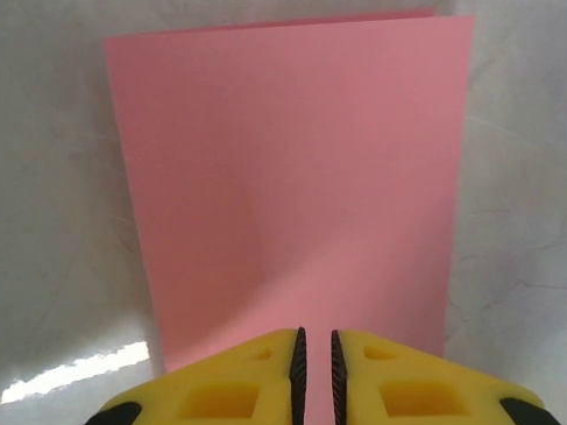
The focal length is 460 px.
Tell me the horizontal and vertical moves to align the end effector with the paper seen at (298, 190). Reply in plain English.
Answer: To center the paper seen at (298, 190) on the tool axis, the gripper moves 0.5 centimetres to the left and 1.9 centimetres up.
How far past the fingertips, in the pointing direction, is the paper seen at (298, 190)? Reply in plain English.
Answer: Depth-wise, along the approach, the paper seen at (298, 190) lies in front of the fingers by 3.4 centimetres.
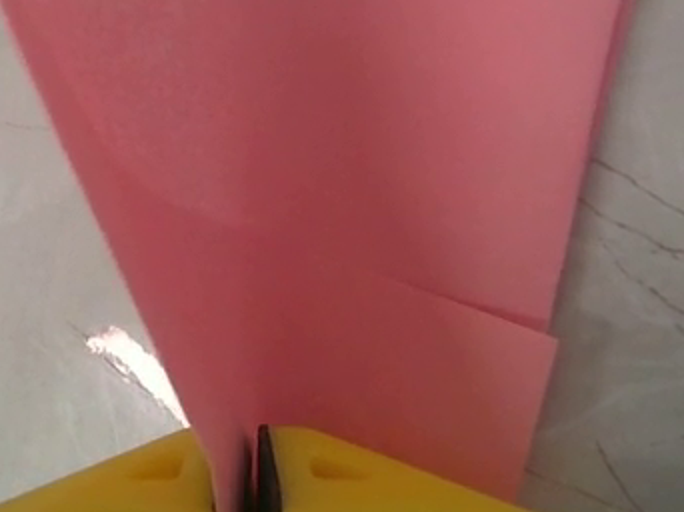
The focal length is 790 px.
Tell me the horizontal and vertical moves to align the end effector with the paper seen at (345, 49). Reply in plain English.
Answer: To center the paper seen at (345, 49) on the tool axis, the gripper moves 1.1 centimetres to the right and 4.5 centimetres up.
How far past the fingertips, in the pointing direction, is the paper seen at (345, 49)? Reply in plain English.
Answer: Depth-wise, along the approach, the paper seen at (345, 49) lies in front of the fingers by 2.1 centimetres.
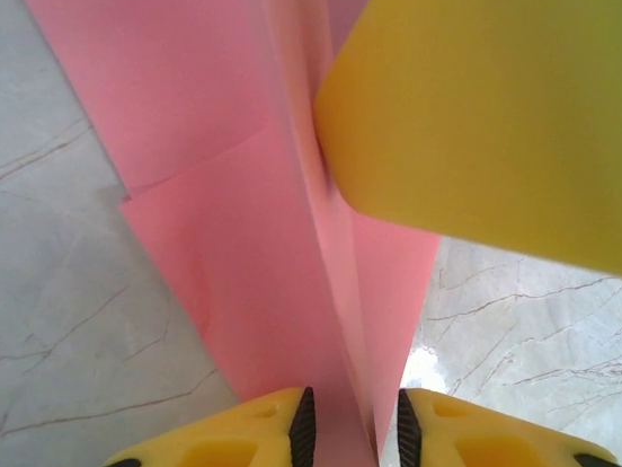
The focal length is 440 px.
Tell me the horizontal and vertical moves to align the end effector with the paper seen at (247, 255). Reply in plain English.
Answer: To center the paper seen at (247, 255) on the tool axis, the gripper moves 2.2 centimetres to the left and 3.1 centimetres up.
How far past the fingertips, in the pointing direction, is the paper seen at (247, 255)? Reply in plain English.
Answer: Depth-wise, along the approach, the paper seen at (247, 255) lies in front of the fingers by 1.1 centimetres.
